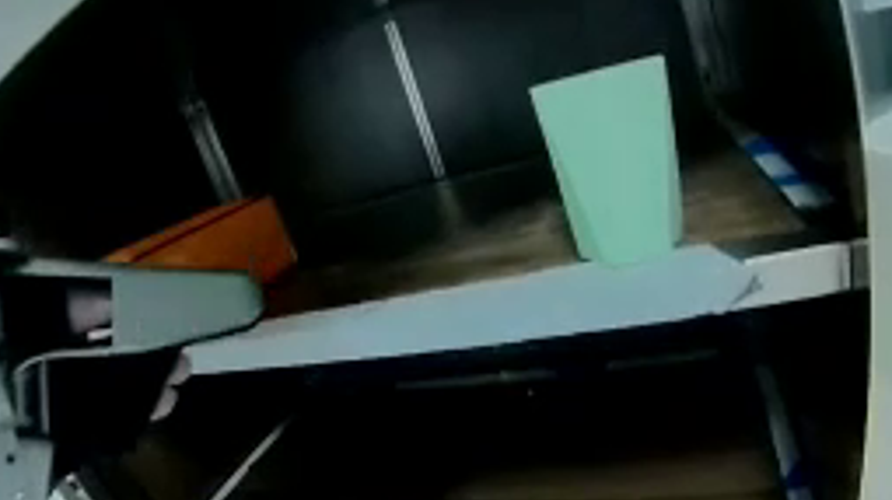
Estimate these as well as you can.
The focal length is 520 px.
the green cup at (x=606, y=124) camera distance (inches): 9
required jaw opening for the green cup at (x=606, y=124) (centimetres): 6
